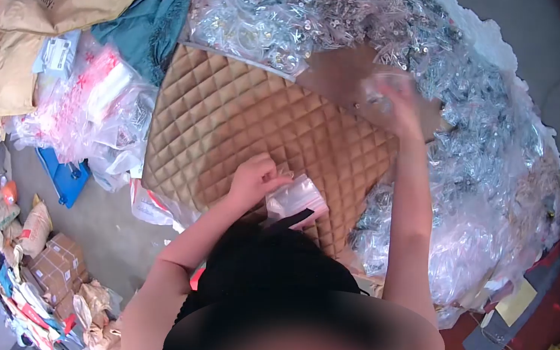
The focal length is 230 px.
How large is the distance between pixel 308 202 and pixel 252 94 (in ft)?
1.01

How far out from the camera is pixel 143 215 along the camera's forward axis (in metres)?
0.89

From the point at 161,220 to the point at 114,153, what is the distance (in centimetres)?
45.5

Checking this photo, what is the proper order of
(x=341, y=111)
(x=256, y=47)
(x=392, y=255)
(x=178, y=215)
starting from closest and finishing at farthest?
(x=392, y=255)
(x=256, y=47)
(x=341, y=111)
(x=178, y=215)

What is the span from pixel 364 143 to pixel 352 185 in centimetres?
11.9

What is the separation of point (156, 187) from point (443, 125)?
34.12 inches

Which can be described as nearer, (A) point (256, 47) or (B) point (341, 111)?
(A) point (256, 47)

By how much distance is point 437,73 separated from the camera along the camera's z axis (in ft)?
1.53

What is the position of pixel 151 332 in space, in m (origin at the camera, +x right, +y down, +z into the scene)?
(-0.137, 0.166, 0.176)

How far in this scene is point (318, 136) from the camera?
0.58 meters

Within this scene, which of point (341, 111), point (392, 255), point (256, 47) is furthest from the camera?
point (341, 111)

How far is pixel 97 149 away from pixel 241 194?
444 mm

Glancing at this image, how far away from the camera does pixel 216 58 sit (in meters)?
0.45

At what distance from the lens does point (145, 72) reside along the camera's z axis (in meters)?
0.44

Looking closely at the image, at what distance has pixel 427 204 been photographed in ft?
1.19

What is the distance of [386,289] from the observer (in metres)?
0.32

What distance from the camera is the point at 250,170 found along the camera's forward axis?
0.42 m

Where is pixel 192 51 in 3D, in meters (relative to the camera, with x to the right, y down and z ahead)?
(-0.178, -0.258, 0.404)

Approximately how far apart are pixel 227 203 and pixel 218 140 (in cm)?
20.8

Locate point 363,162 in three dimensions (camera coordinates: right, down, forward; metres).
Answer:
(0.225, -0.035, 0.598)

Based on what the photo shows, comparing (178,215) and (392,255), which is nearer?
(392,255)

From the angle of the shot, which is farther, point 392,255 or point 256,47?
point 256,47

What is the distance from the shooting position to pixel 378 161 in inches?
23.38
